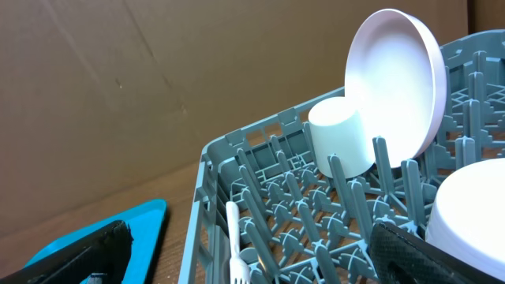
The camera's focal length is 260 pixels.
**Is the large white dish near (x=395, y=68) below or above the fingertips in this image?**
above

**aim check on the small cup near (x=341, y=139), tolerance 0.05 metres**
nope

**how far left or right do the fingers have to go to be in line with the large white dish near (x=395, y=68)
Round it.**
0.17 metres right

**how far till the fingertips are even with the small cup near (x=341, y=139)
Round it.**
0.20 metres

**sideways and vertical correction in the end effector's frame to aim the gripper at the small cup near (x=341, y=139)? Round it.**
0.10 metres right, 0.05 metres down

